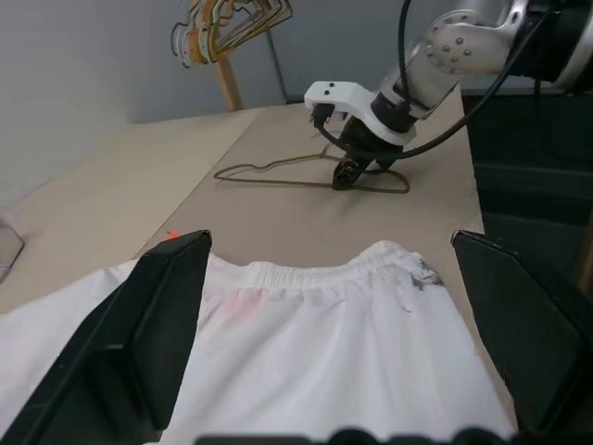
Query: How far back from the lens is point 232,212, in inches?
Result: about 18.4in
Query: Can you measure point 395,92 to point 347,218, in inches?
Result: about 5.3in
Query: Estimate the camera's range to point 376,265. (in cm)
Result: about 31.6cm
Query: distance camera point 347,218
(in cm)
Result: about 39.6cm
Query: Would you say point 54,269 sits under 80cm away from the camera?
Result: yes
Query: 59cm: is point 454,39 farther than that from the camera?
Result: no
